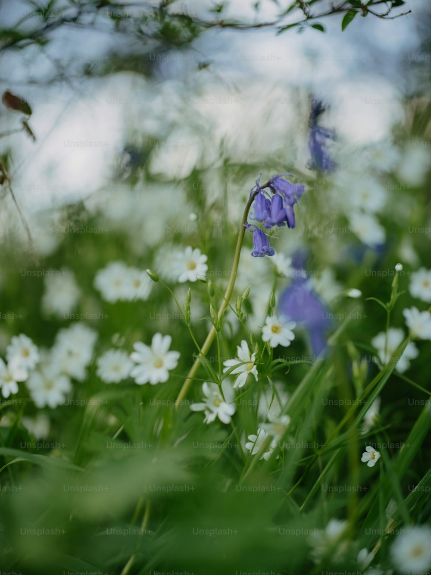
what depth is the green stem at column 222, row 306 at Estimated at 28.3 centimeters.
